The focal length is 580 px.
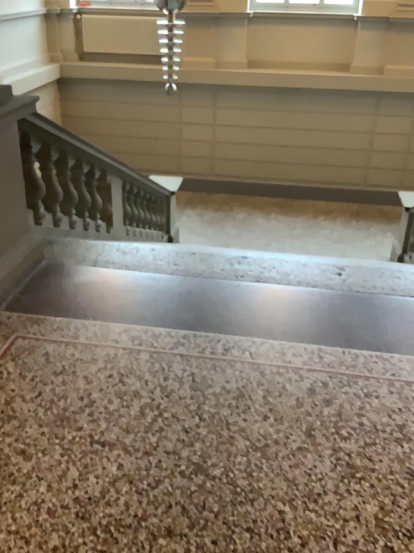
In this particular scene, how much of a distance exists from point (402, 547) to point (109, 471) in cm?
91

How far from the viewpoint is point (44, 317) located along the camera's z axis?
2.74 metres

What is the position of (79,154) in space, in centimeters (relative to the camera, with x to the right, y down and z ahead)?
(-90, -86, 404)

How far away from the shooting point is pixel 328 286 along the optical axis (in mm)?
3042

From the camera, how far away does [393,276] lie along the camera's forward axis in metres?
3.16

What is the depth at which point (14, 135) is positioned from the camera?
111 inches

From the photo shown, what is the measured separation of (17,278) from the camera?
2.95 m

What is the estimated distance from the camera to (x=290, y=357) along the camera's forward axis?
8.23ft

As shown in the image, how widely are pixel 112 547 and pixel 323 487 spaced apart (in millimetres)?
680

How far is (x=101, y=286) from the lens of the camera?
299cm

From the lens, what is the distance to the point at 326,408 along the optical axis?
7.28 feet

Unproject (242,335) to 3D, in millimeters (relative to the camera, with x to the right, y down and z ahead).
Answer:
(159, 268, 2651)

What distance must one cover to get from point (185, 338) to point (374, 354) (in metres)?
0.83

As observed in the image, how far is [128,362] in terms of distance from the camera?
2.45 m

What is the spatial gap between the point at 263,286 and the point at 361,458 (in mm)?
1187

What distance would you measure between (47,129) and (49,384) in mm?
1950

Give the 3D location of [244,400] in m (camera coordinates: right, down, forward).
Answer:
(0.14, 0.47, 2.25)

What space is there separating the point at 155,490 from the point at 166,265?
1565 mm
